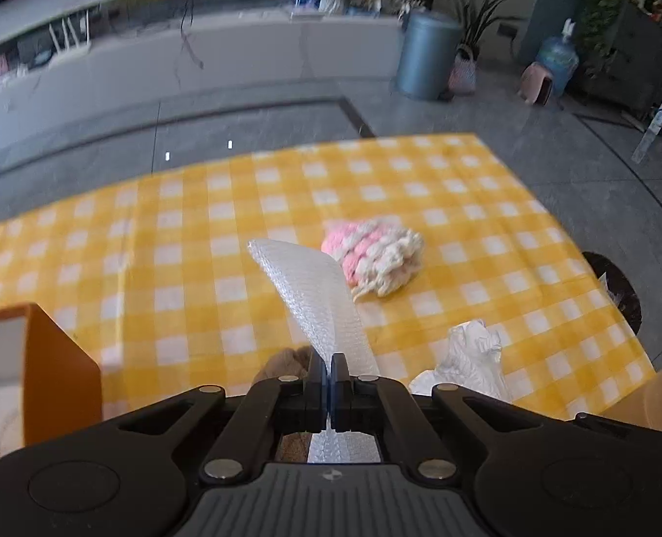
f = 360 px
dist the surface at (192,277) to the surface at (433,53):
147 cm.
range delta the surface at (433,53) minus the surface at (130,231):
95 cm.
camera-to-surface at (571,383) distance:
32 cm.
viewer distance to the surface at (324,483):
6 cm.
